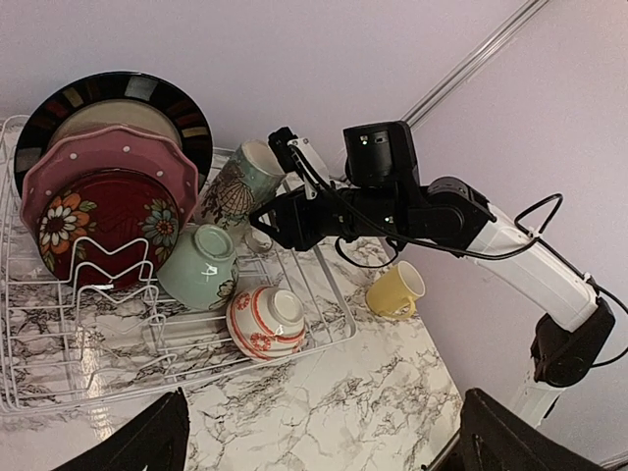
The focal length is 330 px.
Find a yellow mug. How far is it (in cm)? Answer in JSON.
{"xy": [392, 291], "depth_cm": 61.4}
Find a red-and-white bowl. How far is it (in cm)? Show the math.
Location: (267, 322)
Edge pixels: (230, 333), (303, 313)
Size in the image = sqrt((303 - 230)^2 + (333 - 313)^2) = 76 px
True size: about 9.5 cm
Depth = focal length * true size / size in the image = 330 * 9.5 / 76 = 41.2 cm
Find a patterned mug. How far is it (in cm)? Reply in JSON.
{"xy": [234, 186], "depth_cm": 43.0}
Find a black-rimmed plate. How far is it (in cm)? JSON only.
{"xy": [118, 93], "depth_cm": 24.5}
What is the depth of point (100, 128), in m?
0.229
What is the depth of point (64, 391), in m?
0.239
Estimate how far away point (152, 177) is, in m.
0.296
